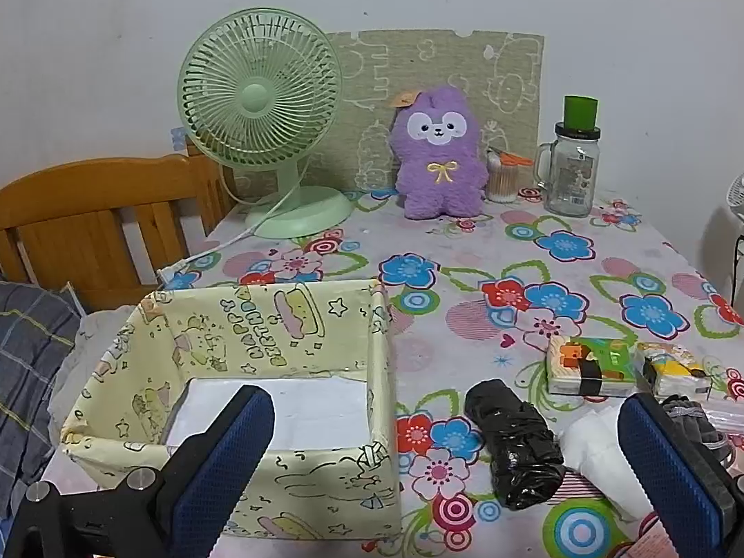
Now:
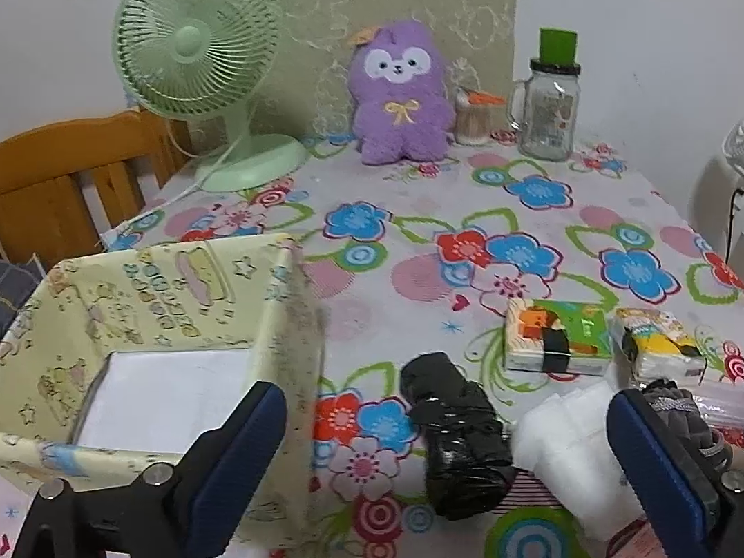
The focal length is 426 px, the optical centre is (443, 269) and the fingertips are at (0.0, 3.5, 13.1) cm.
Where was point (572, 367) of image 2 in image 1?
[603, 390]
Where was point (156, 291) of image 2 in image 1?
[250, 325]
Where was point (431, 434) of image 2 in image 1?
[500, 439]
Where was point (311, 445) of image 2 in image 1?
[396, 456]
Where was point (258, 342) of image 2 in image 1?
[376, 366]
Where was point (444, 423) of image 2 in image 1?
[511, 431]
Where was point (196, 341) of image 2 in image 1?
[281, 370]
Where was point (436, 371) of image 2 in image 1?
[497, 393]
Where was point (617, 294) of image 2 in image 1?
[636, 332]
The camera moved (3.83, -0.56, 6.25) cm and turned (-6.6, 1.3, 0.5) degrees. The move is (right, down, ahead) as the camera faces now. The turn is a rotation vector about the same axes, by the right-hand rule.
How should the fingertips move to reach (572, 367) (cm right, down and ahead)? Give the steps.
Match in image 1: (603, 390)
Lens distortion: too large to triangulate
Depth: about 27.4 cm
Right of the camera: about 8.7 cm
Down from the camera: about 6.6 cm
Offset = (right, down, depth) - fingertips = (8.7, 6.6, 27.4) - (0.0, 3.5, 13.1) = (8.7, 3.1, 14.3) cm
Between the fingers? no
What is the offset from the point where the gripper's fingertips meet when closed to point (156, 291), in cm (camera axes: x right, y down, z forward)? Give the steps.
Match in image 1: (250, 325)
Lens distortion: too large to triangulate
Depth: about 23.9 cm
Right of the camera: about -19.3 cm
Down from the camera: about 1.5 cm
Offset = (right, down, depth) - fingertips = (-19.3, 1.5, 23.9) - (0.0, 3.5, 13.1) = (-19.3, -2.0, 10.8) cm
Between the fingers? no
